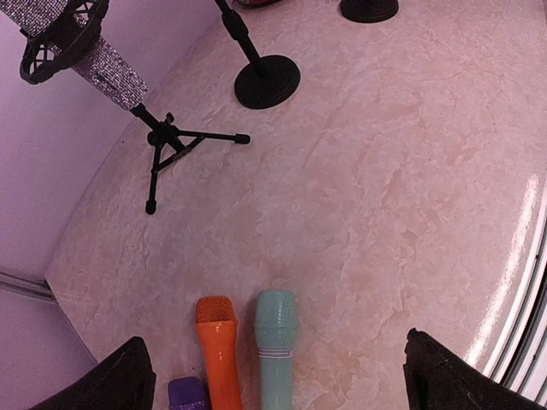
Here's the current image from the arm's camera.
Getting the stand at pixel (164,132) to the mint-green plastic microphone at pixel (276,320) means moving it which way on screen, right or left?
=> right
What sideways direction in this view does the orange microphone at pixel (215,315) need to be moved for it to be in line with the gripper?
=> right
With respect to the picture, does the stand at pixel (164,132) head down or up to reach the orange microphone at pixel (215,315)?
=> down
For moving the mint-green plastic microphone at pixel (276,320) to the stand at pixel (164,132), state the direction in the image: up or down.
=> up
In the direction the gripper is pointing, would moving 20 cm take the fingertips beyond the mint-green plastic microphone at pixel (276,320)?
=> yes
